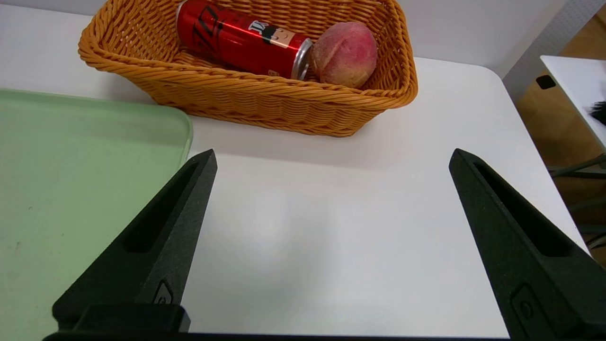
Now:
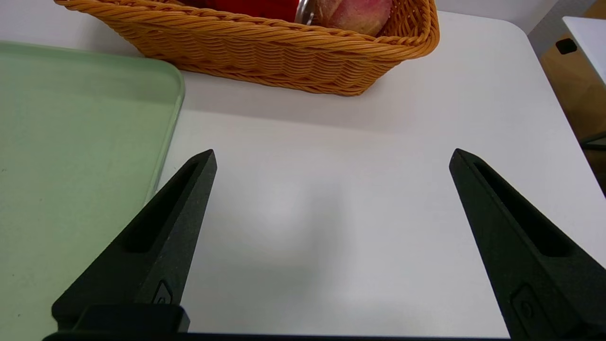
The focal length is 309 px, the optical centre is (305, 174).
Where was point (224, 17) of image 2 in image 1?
[231, 75]
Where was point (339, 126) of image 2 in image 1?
[332, 164]
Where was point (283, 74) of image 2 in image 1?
[281, 119]
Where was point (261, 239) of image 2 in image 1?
[261, 271]
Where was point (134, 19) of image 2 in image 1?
[153, 77]
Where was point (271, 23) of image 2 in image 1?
[271, 80]
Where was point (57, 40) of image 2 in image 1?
[79, 90]
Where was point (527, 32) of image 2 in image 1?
[502, 77]
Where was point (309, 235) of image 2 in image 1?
[306, 266]
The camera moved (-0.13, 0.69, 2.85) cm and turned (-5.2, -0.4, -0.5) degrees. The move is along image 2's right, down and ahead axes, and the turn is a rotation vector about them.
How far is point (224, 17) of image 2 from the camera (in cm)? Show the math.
In image 1: (231, 75)
Lens distortion: small
Corrected for the turn = (231, 75) rotated by (5.2, 0.4, 0.5) degrees = (232, 43)
Disparity in y = 43 - 17 = 26 px
Pixels from centre = 43 - 174 = -131 px
Depth = (focal length * move down - pixels from centre * move ahead) / disparity = (309 * 0.69 - (-131) * 2.85) / 26 = (213.21 - (-373.35)) / 26 = 586.56 / 26 = 22.6 cm
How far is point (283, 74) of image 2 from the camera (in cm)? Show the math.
In image 1: (281, 119)
Lens distortion: small
Corrected for the turn = (281, 119) rotated by (5.2, 0.4, 0.5) degrees = (283, 89)
Disparity in y = 89 - 74 = 15 px
Pixels from centre = 89 - 174 = -85 px
Depth = (focal length * move down - pixels from centre * move ahead) / disparity = (309 * 0.69 - (-85) * 2.85) / 15 = (213.21 - (-242.25)) / 15 = 455.46 / 15 = 30.4 cm
